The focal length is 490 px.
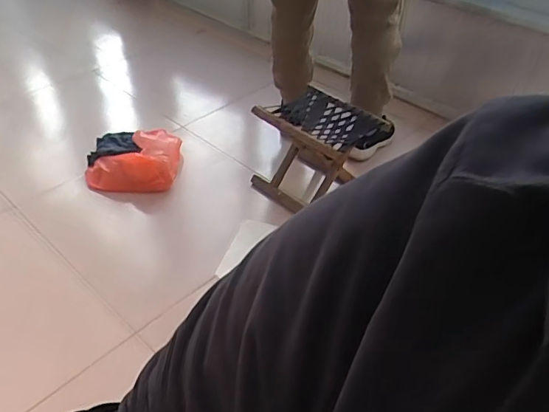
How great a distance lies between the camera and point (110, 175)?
156.3 cm

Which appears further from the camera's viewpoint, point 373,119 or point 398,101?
point 398,101

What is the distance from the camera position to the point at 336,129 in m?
1.404

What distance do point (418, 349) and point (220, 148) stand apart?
1.787 meters

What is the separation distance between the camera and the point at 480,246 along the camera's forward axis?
173mm

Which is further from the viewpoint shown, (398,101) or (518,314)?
(398,101)

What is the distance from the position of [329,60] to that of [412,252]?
2.585 metres

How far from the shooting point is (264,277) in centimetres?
25.2

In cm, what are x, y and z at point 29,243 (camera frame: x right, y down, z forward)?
(-72.4, 11.0, 145.1)

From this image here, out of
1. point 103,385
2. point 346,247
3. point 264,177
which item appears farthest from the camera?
point 264,177

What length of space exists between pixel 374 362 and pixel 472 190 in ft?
0.240

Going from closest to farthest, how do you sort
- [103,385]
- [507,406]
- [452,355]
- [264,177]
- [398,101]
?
[507,406], [452,355], [103,385], [264,177], [398,101]

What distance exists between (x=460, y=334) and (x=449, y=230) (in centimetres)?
3.7

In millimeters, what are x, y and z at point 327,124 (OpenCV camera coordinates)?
(155, -236, 1420)

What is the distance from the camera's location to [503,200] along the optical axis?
6.91 inches

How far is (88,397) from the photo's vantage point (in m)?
1.024

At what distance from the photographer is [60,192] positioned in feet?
5.991

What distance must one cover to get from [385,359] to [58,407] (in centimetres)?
102.2

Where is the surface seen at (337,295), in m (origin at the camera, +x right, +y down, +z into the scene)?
(0.027, 0.038, 0.209)

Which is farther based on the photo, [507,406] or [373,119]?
[373,119]

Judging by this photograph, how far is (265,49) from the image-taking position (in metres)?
2.514

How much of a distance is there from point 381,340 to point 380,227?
0.050 m

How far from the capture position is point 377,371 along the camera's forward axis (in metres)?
0.182
